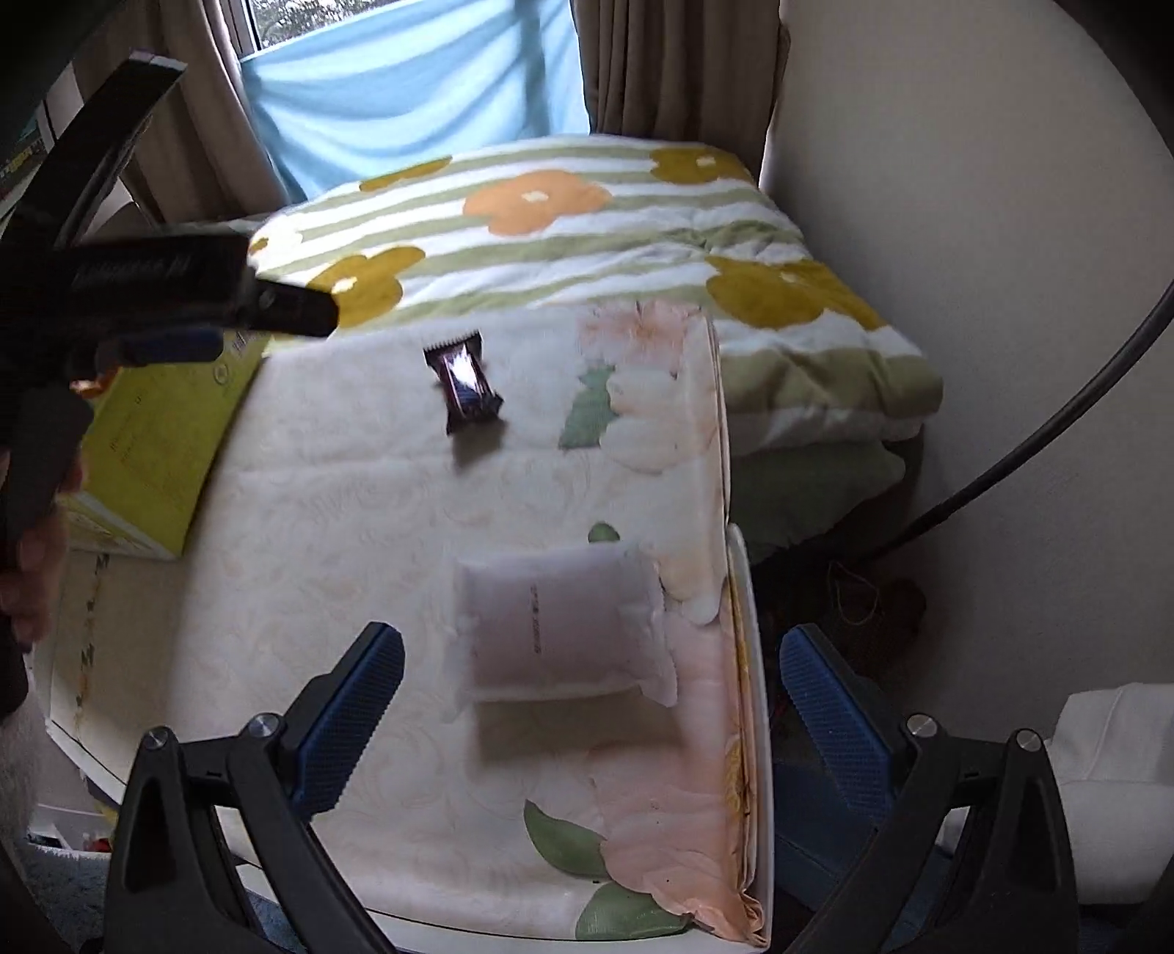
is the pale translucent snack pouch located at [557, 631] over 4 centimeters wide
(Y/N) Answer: Y
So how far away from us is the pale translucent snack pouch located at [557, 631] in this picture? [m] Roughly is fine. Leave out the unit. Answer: 0.17
